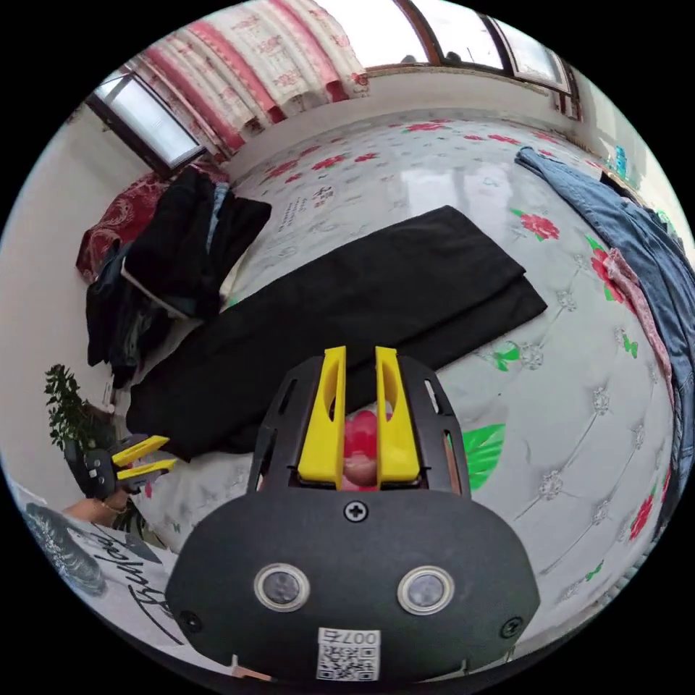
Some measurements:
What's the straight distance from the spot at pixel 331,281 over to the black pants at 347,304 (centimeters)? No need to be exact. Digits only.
5

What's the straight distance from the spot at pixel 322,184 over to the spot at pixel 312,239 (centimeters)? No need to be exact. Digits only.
30

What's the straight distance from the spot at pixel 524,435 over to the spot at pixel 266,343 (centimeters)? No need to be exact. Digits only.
34

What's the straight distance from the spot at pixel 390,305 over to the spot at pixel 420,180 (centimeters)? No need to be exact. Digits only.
36

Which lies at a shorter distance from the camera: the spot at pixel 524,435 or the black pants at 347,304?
spot at pixel 524,435

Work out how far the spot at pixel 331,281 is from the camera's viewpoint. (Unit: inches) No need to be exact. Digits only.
12

